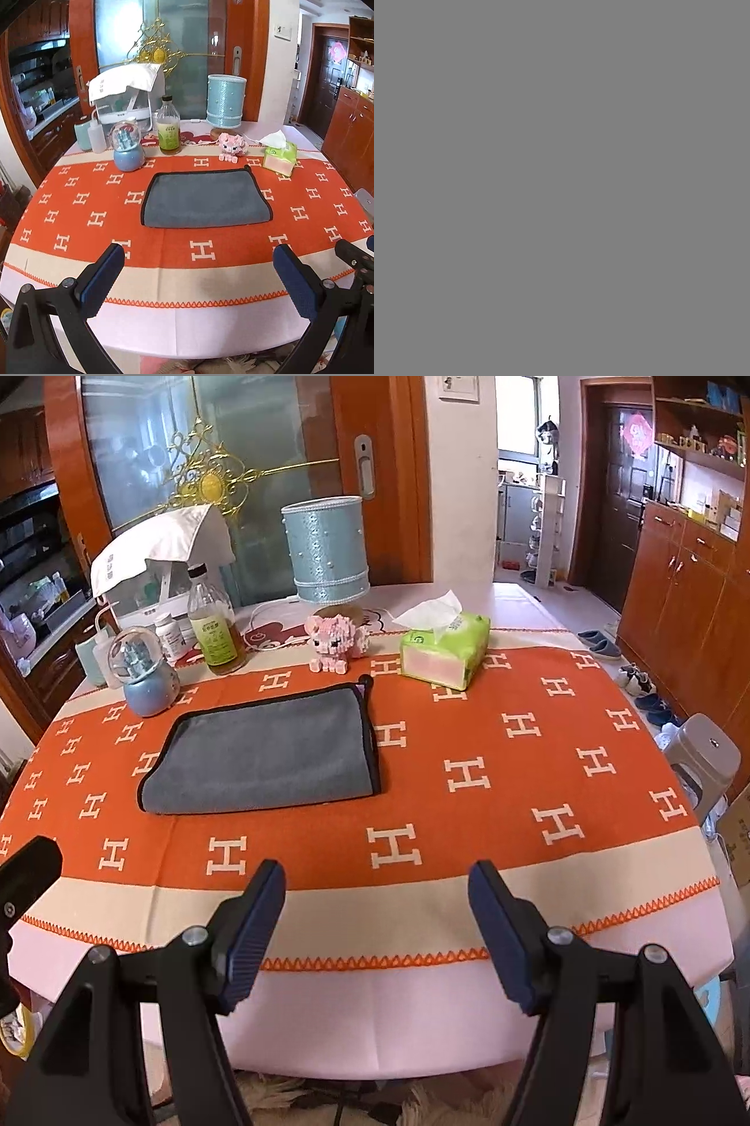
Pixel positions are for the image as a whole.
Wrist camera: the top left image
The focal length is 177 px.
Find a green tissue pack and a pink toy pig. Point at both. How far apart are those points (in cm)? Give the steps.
Green tissue pack: pixel (280, 155), depth ~ 48.4 cm
Pink toy pig: pixel (232, 145), depth ~ 51.9 cm
Gap across the image ~ 14.6 cm
Depth gap = 51.9 - 48.4 = 3.5 cm
Straight-line distance = sqrt(gap across the image**2 + depth gap**2) = sqrt(14.6**2 + 3.5**2) = 15.0 cm
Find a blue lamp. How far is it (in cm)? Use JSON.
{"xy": [225, 102], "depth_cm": 52.8}
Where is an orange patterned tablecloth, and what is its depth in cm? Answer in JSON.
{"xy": [83, 230], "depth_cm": 36.3}
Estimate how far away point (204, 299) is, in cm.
27.4
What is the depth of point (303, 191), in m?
0.464
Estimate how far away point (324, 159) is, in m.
0.595
